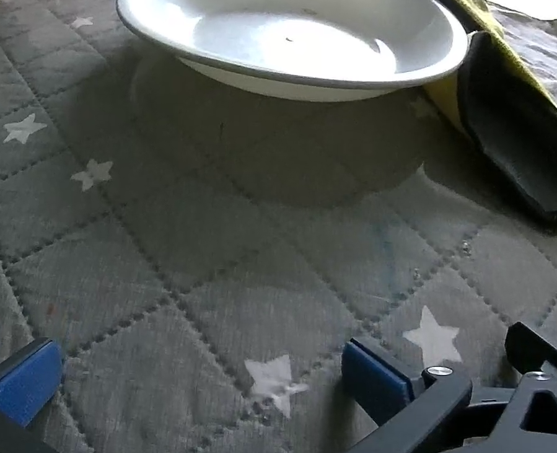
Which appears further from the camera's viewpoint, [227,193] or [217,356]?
[227,193]

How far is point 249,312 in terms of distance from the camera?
173 millimetres

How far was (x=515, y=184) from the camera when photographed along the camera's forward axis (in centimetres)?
22.6

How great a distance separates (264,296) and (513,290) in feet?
0.39

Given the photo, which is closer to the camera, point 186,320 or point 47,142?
point 186,320

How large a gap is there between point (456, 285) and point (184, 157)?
0.14 metres

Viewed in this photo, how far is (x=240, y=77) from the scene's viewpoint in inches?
9.08

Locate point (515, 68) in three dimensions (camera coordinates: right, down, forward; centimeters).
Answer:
(15.1, -9.7, 25.0)

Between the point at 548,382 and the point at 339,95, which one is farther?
the point at 339,95

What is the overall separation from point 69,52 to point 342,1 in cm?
21.4

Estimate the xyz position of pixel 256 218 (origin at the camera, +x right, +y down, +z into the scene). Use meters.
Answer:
(-0.009, -0.004, 0.203)

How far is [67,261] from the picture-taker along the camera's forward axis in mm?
176

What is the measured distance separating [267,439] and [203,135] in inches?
6.05

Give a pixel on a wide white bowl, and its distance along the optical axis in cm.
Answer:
(291, 21), 32.6 cm

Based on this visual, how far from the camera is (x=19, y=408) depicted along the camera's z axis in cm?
10.6

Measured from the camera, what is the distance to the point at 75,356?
0.15 m

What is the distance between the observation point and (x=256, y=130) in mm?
242

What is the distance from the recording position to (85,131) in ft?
0.75
